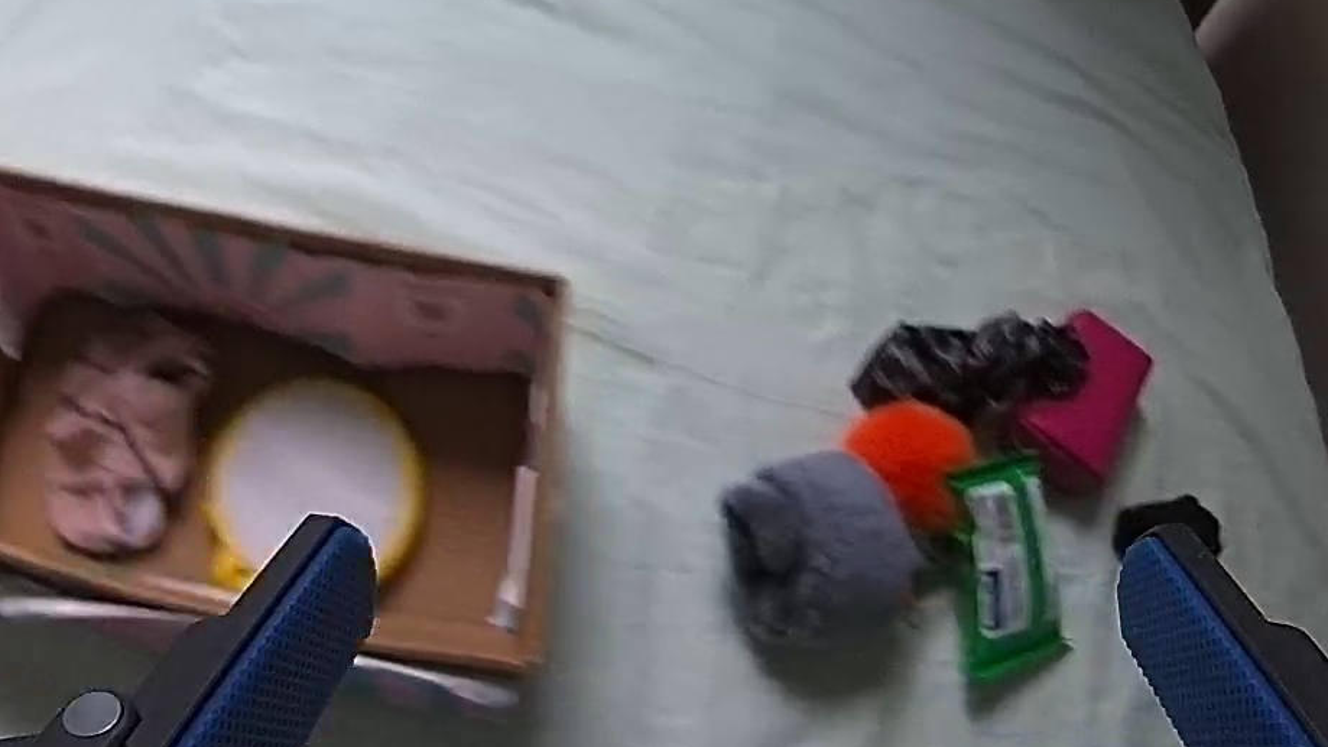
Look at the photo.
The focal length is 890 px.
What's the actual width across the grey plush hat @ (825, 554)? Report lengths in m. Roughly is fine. 0.08 meters
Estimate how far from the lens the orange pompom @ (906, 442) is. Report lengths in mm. 436 millimeters
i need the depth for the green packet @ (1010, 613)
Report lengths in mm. 419 millimeters
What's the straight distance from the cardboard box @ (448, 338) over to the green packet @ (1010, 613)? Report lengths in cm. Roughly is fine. 31 centimeters
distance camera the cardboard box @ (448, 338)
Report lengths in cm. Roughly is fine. 41 centimeters
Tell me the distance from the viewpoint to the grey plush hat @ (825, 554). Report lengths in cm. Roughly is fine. 38 centimeters
